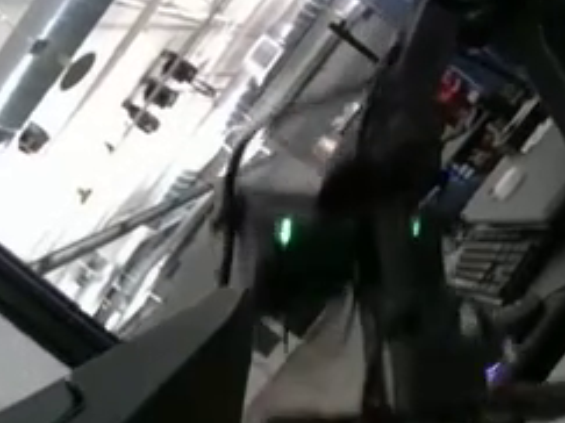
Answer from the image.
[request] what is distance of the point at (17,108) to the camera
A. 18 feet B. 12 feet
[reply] B.
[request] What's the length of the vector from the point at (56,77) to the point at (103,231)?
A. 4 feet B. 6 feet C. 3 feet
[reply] A.
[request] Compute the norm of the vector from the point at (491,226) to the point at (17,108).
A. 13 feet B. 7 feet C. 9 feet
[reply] C.
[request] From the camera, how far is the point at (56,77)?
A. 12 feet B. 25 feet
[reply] A.
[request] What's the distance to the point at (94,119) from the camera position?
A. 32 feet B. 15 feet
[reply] B.
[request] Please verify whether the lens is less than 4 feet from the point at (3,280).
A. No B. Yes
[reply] B.
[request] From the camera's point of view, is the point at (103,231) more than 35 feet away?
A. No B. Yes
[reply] A.
